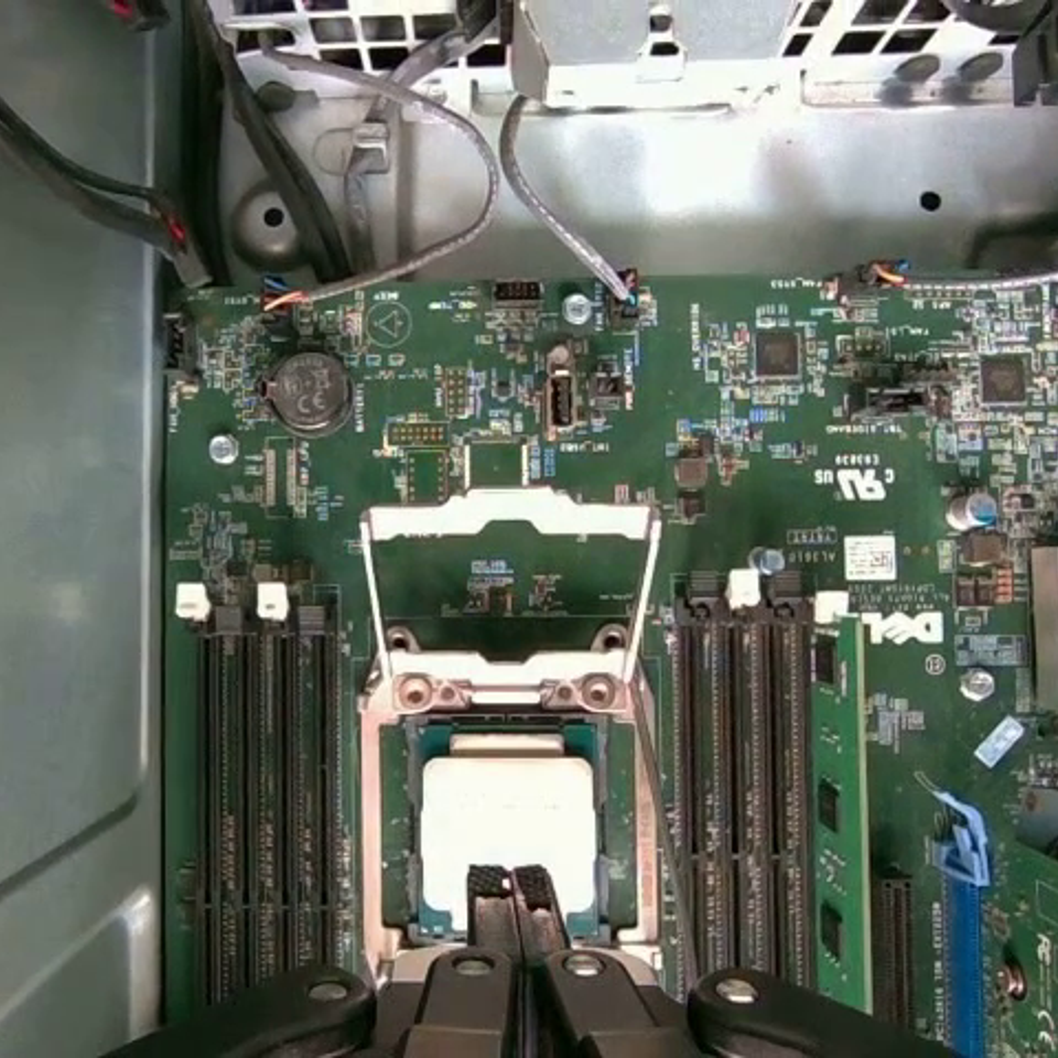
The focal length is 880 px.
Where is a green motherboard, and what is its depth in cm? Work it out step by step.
Location: (858, 512)
Endpoints: (659, 278), (659, 970)
Apparent size = 970 - 278 = 692 px
True size: about 18.0 cm
Distance = focal length * true size / apparent size = 880 * 18.0 / 692 = 22.9 cm
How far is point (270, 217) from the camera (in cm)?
25.4
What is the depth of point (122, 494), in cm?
21.5
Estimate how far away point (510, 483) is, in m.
0.230
